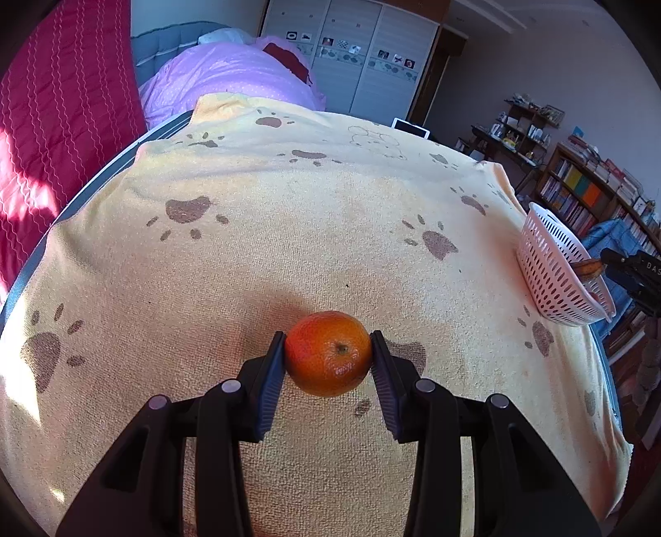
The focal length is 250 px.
Operator: Which is the more faraway one, the point at (348, 399) or the point at (251, 375)?
Robot: The point at (348, 399).
Operator: Is the point at (314, 164) further back in the scene than the point at (271, 223)? Answer yes or no.
Robot: Yes.
Operator: Looking at this photo, would you say the point at (330, 307) is nearer to the camera than the point at (408, 401)? Answer yes or no.
Robot: No.
Operator: How far off is the point at (271, 223) from the point at (330, 307)?
Robot: Roughly 8.6 cm.
Operator: is the point at (330, 384) closer than 5 cm to the camera
Answer yes or no.
Robot: No.
Operator: Can you measure the point at (408, 401) to the point at (251, 375)?
Robot: Roughly 5.4 cm.
